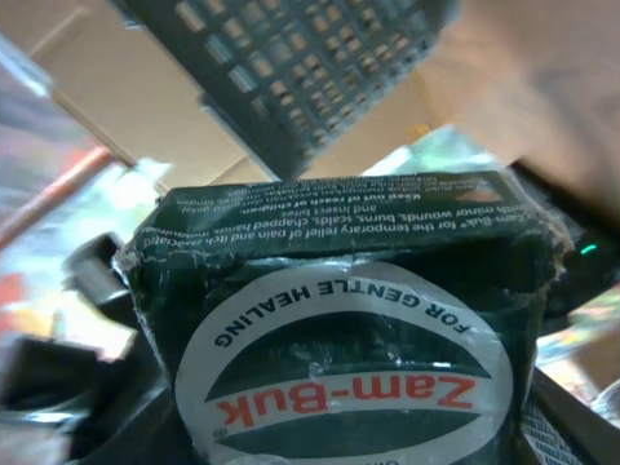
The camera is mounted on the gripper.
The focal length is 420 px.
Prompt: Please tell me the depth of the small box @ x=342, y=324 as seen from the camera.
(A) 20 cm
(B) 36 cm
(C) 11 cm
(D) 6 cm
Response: D

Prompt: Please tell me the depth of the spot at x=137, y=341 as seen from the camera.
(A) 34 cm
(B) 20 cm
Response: A

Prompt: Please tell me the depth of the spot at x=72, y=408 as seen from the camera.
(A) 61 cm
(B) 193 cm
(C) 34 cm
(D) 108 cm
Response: C

